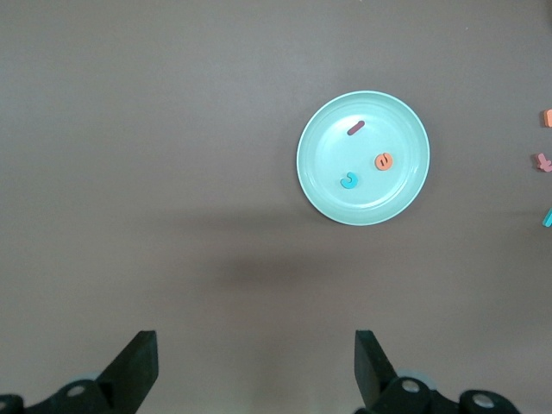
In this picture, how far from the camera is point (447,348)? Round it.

23 in

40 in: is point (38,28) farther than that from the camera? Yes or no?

no

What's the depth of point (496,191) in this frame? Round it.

21 in

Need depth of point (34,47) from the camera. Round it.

19 in

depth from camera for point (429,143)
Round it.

20 in

